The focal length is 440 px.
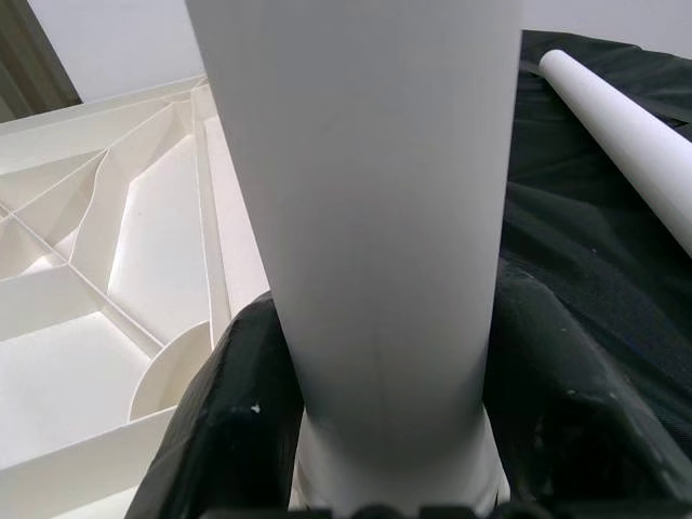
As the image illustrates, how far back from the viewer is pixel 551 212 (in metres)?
0.23

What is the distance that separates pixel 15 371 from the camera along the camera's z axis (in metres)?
0.20

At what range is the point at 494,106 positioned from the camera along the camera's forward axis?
52 mm

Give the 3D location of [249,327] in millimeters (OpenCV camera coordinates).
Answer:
(-16, 12, 70)

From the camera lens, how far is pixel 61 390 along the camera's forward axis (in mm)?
185

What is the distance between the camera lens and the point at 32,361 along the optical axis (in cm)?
20.3

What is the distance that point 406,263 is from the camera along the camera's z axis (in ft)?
0.18

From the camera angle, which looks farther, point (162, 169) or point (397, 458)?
point (162, 169)

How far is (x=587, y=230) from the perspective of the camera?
0.710 feet

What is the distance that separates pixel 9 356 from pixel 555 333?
0.24 m

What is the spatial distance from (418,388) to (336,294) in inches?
0.79

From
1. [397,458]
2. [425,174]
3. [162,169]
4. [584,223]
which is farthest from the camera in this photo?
[162,169]

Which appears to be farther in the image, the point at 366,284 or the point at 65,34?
the point at 65,34

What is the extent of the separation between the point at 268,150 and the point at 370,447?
0.166 feet

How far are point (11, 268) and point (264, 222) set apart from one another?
0.939 ft

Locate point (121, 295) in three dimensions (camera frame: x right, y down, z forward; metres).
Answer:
(-0.117, 0.022, 0.227)

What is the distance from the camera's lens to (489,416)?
0.07 metres

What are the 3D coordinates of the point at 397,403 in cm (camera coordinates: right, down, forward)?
(0.8, 2.3, 6.6)

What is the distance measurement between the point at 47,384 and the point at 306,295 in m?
0.19

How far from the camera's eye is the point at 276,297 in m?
0.07

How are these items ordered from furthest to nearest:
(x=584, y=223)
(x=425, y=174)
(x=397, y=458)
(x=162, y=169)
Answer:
(x=162, y=169) > (x=584, y=223) > (x=397, y=458) > (x=425, y=174)

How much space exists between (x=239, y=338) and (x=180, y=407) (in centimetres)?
1.3

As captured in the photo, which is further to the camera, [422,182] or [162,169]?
[162,169]
